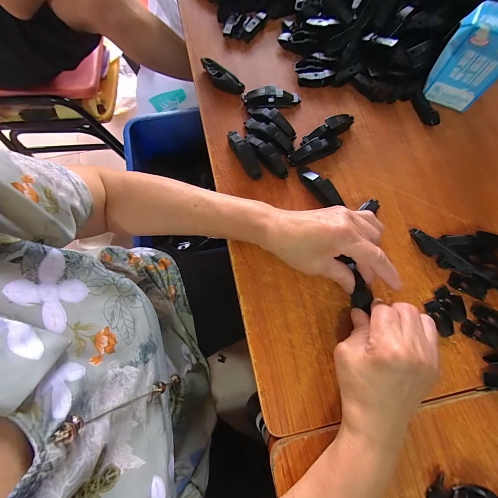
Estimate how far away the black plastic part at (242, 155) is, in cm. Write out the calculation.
Endpoints: (231, 131), (259, 178)
Real size: about 7.4 cm
Apparent size = sqrt((259 - 231)^2 + (178 - 131)^2) = 55 px
Focal length: about 280 px
Distance = focal length * real size / apparent size = 280 * 7.4 / 55 = 37.7 cm
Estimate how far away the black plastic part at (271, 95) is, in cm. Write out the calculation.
Endpoints: (242, 98), (300, 99)
Real size: about 8.2 cm
Apparent size = sqrt((300 - 242)^2 + (99 - 98)^2) = 58 px
Distance = focal length * real size / apparent size = 280 * 8.2 / 58 = 39.6 cm
